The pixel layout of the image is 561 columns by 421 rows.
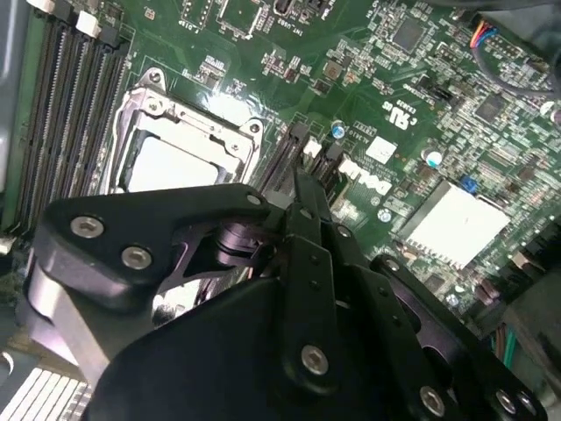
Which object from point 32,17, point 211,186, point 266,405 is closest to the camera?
point 266,405

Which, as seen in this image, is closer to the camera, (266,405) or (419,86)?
(266,405)

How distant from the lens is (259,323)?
0.249 ft

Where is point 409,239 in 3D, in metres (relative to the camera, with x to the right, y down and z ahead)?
(0.080, 0.019, 0.211)

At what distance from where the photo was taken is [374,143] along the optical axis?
188 millimetres

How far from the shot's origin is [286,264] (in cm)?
9.3

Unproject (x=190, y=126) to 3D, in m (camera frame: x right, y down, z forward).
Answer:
(-0.046, -0.042, 0.181)

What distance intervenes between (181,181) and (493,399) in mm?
167

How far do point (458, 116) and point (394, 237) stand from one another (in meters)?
0.079

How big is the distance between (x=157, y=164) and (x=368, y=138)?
0.380 feet

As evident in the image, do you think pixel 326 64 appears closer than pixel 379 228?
Yes

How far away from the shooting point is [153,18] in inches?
6.35

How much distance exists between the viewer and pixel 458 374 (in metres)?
0.094

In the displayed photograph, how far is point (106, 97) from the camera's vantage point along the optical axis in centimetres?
17.8

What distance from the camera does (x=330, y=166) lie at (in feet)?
0.625

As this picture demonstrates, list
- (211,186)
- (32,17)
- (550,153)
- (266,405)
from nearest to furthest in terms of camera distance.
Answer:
(266,405)
(211,186)
(32,17)
(550,153)

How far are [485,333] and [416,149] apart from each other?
134 mm

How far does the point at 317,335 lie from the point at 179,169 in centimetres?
14.4

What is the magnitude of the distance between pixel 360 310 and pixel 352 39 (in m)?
0.129

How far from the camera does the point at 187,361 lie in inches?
2.38

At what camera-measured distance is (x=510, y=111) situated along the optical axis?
17.8 centimetres

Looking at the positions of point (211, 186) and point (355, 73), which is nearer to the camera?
point (211, 186)

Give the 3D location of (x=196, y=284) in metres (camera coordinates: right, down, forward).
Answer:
(-0.058, 0.054, 0.243)
